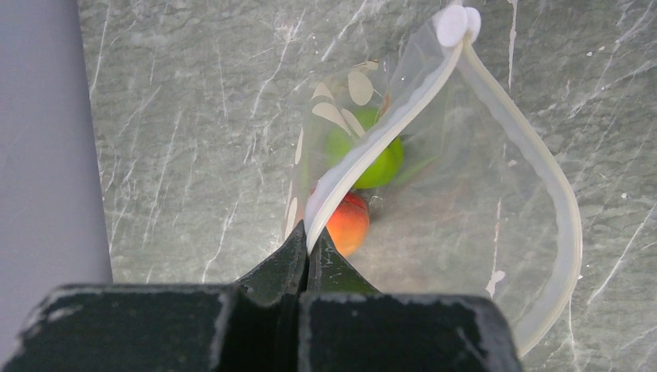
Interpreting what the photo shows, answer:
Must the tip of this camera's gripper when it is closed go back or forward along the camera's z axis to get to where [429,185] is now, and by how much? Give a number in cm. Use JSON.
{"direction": "forward", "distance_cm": 21.9}

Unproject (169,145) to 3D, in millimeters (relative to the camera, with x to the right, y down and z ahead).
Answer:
(-200, -54, 421)

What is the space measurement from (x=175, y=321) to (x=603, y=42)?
0.42 meters

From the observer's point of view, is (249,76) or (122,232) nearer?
(249,76)

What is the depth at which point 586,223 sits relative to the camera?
34.4 cm

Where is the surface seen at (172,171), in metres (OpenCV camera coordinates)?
(-0.199, -0.021, 0.427)

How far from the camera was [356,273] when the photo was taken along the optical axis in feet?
0.29

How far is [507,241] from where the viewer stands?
1.191 feet

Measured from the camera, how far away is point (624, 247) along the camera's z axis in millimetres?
341

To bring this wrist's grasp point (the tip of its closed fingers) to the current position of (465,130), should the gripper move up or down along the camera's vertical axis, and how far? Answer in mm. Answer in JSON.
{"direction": "up", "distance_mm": 78}

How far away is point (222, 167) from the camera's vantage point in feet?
1.35

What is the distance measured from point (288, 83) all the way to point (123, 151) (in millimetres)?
242

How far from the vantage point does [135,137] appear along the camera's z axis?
429 millimetres

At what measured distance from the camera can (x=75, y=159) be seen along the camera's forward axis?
43.5cm

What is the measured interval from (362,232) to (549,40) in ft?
0.86

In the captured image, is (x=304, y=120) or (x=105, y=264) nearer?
(x=304, y=120)

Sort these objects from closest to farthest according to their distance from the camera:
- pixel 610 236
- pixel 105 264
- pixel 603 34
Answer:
1. pixel 603 34
2. pixel 610 236
3. pixel 105 264

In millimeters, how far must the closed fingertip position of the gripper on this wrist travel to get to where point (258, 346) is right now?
103

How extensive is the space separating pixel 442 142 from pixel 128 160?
392 millimetres

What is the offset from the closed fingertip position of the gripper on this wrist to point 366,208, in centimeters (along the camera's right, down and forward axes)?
(4.7, 0.4, 20.5)

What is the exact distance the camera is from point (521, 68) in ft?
1.09

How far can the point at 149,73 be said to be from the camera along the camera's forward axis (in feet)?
1.34

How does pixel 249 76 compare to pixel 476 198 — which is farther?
pixel 249 76

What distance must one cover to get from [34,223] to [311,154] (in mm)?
341

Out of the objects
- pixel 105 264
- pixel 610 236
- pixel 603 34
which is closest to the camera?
pixel 603 34

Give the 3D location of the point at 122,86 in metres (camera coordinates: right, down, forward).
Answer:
(-0.260, -0.129, 0.420)

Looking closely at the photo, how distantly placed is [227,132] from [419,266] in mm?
277
